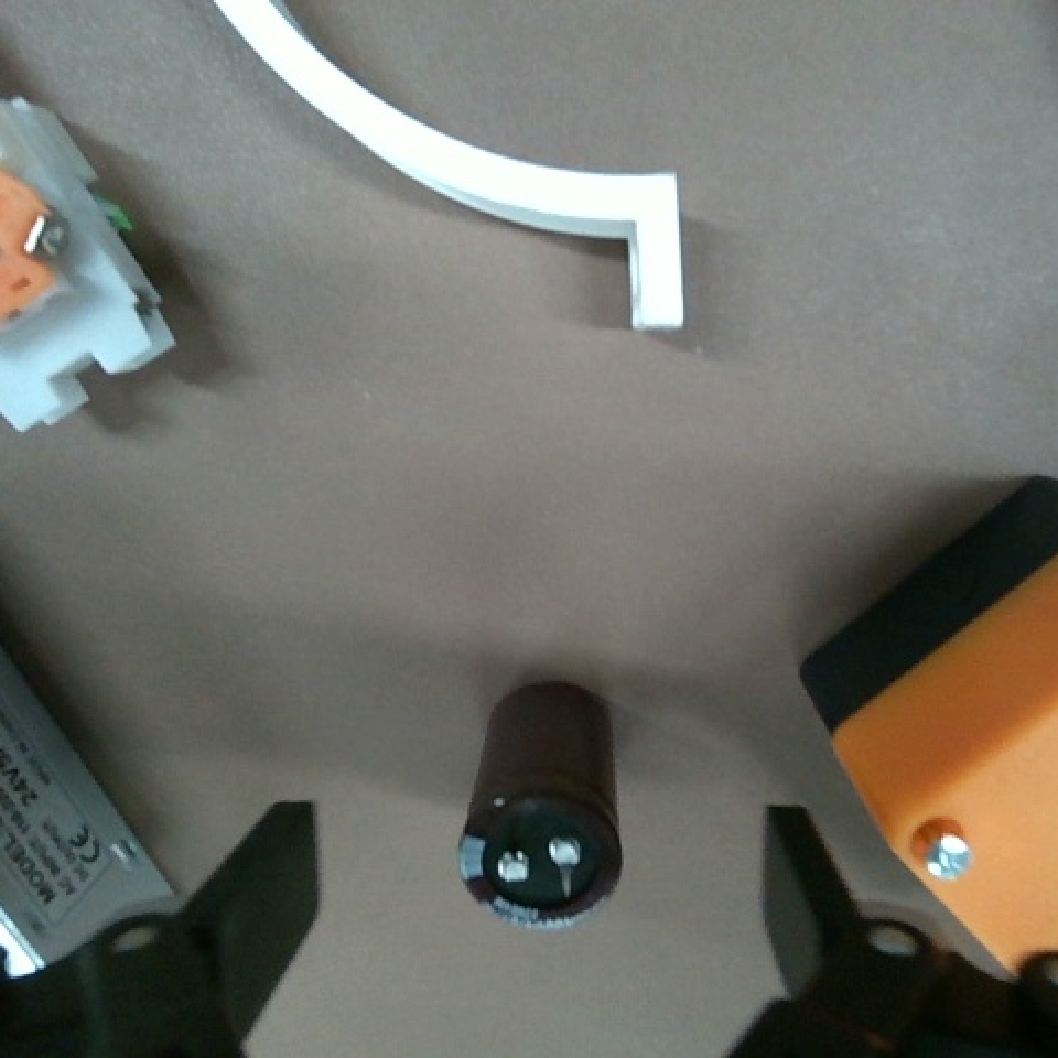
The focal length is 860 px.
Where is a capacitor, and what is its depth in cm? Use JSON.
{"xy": [538, 847], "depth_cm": 15.3}
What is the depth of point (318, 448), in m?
0.179
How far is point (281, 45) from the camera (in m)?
0.138
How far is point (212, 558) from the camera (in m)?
0.185
